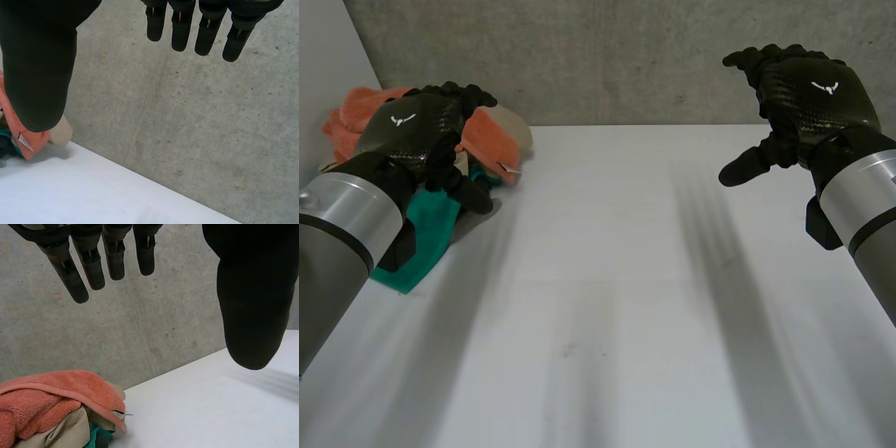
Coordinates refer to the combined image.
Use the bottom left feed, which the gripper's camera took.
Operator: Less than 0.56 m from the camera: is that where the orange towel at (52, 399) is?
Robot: yes
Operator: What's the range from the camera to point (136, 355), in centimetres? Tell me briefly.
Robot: Point (136, 355) has a depth from the camera of 73.5 cm.
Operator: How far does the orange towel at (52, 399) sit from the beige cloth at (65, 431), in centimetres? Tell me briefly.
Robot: Between the beige cloth at (65, 431) and the orange towel at (52, 399), the distance is 6.1 cm.
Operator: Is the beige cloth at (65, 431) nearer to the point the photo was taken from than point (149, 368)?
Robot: yes
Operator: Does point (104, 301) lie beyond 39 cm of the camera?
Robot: yes
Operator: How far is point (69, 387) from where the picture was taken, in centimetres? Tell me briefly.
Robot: From the viewpoint of this photo, point (69, 387) is 33.8 cm away.
